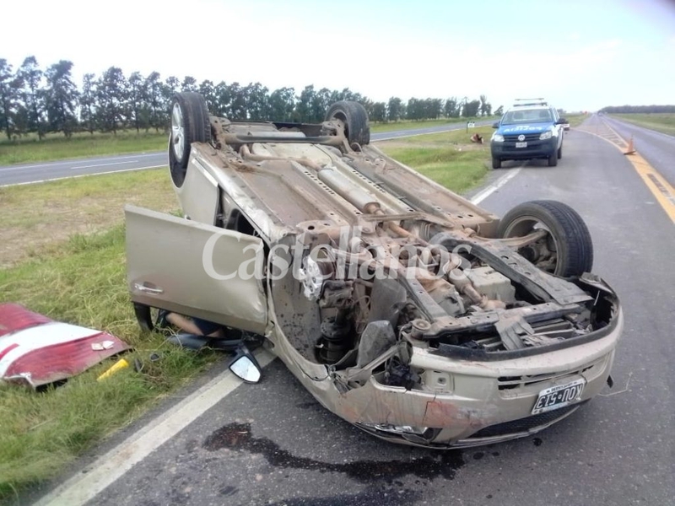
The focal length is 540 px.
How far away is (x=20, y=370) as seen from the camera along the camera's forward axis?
10.9 feet

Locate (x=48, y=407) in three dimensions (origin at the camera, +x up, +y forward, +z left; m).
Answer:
(-0.88, 3.04, 1.64)

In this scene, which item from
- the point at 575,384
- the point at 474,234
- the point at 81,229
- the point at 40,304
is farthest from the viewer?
the point at 81,229

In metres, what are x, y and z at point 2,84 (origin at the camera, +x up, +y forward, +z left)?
(10.71, 34.12, 21.29)

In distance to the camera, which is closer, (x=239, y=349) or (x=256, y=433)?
(x=256, y=433)

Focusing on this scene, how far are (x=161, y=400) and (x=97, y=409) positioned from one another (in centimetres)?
36

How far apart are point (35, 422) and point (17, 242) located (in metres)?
5.23

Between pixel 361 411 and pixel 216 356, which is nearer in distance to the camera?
pixel 361 411

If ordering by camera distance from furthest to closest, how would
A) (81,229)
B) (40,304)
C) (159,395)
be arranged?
(81,229) > (40,304) > (159,395)

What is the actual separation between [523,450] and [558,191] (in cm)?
848

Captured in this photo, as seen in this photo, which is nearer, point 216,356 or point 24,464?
point 24,464

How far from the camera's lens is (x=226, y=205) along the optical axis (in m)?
4.16

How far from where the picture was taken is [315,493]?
239 cm

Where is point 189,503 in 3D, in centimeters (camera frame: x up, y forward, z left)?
(-109, 234, 65)

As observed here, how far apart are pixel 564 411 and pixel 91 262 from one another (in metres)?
5.09

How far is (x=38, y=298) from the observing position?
484cm

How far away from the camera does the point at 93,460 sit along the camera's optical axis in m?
2.64

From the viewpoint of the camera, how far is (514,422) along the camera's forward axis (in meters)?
2.49

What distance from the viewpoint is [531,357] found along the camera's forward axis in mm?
2346

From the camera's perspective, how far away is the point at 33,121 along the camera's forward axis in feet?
112

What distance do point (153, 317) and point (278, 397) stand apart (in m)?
1.66

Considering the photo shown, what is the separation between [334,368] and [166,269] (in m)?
1.34

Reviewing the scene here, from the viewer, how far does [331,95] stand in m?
39.0
